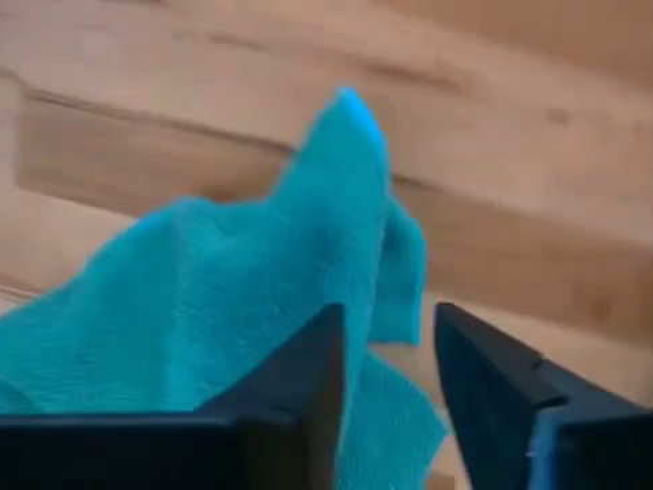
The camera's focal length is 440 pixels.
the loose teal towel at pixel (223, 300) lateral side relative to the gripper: left
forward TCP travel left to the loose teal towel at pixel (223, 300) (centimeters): 5.0
